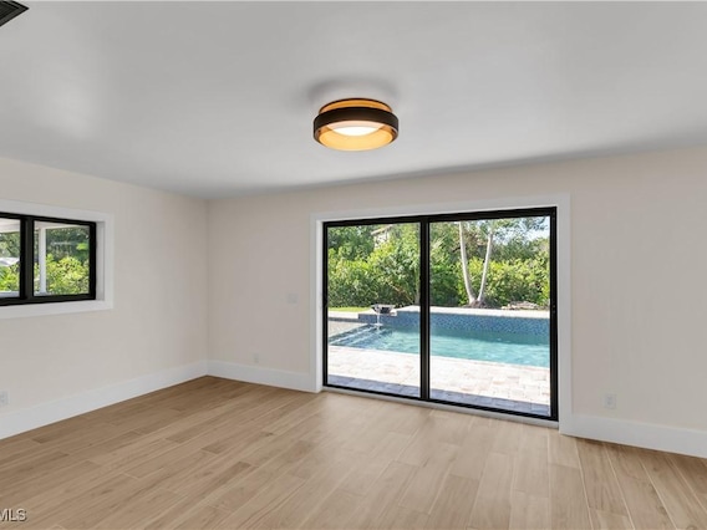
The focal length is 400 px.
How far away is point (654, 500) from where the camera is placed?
2.61 m

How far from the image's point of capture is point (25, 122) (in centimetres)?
256

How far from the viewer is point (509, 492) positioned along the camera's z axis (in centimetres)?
267

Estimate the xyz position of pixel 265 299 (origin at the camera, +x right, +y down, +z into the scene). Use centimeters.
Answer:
(-113, 44, 513)

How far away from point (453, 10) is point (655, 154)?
111 inches

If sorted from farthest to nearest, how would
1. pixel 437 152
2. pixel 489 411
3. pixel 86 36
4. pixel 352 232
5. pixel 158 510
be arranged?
1. pixel 352 232
2. pixel 489 411
3. pixel 437 152
4. pixel 158 510
5. pixel 86 36

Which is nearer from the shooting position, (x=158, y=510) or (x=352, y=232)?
(x=158, y=510)

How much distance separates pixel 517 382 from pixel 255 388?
2.97 metres

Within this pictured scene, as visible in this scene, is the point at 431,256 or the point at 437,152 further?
the point at 431,256

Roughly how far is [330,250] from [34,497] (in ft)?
11.2

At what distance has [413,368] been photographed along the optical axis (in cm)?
452

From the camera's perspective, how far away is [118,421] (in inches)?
148

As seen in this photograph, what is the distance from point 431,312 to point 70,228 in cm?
388

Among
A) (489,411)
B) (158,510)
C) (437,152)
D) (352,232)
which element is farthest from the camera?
(352,232)

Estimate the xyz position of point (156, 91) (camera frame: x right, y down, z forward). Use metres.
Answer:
(-1.06, -0.93, 2.13)

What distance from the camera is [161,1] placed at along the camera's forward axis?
4.62 ft

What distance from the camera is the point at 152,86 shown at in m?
2.07

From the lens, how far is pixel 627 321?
11.4 feet

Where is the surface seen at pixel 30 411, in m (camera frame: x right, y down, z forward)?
(-2.91, 1.32, 3.53)

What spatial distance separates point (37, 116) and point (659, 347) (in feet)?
15.9

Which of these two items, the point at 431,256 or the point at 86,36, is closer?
the point at 86,36

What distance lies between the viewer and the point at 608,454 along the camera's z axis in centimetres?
325

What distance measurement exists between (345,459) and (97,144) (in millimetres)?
3076
